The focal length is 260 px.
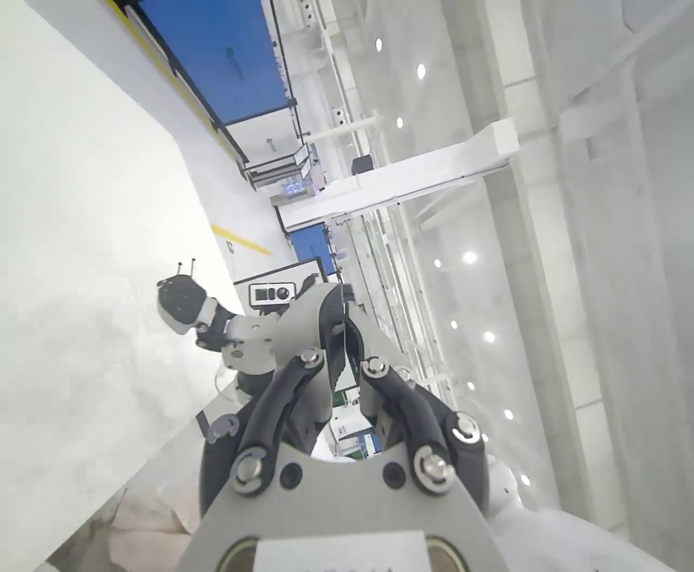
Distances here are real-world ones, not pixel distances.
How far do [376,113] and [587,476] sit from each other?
633.0 centimetres

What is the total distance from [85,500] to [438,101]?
4.62 meters

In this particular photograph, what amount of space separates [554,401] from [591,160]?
9.186 ft

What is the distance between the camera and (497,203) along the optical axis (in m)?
3.15

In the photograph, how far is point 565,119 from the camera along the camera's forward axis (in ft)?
7.44

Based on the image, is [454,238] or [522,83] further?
[454,238]

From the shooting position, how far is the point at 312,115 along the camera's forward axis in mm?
4384

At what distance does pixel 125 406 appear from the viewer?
26.6cm

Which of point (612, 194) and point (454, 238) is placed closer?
point (612, 194)

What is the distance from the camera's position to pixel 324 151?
181.96 inches

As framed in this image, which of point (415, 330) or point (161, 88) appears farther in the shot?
point (415, 330)

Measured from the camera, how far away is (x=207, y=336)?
22.5 cm

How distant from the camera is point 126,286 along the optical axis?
1.035 ft

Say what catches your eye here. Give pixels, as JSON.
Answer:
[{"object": "label", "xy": [342, 552]}]

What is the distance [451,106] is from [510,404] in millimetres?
4407

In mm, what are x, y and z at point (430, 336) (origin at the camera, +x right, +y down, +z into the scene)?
(1842, 721, 5194)

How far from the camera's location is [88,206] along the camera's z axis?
29.4 cm

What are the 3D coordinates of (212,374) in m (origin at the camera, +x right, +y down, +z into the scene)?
(-0.236, 0.128, 0.436)
